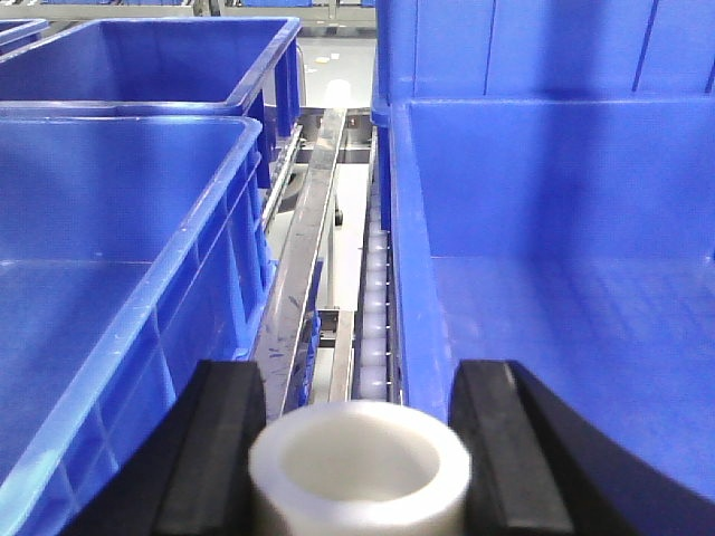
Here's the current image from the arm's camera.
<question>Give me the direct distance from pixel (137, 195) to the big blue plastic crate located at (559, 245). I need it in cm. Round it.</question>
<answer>I get 42 centimeters.</answer>
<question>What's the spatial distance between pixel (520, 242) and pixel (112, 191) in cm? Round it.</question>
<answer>41 centimeters</answer>
